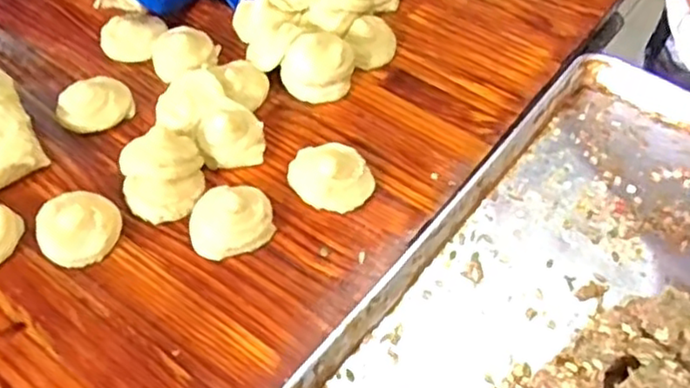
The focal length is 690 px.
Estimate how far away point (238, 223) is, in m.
0.68
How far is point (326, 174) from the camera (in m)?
0.72
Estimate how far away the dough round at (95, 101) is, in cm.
80.1
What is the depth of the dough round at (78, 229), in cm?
69.7
